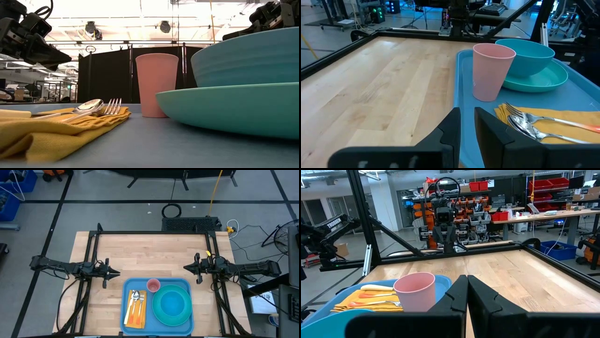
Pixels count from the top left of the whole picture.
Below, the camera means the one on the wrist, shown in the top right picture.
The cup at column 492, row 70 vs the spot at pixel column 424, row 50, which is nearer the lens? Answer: cup at column 492, row 70
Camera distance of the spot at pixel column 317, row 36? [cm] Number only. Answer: 303.1
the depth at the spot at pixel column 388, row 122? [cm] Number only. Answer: 29.3
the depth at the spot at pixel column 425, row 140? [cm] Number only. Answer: 6.3
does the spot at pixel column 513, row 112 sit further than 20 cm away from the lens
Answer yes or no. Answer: Yes
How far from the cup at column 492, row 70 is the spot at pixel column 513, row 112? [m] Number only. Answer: 0.089
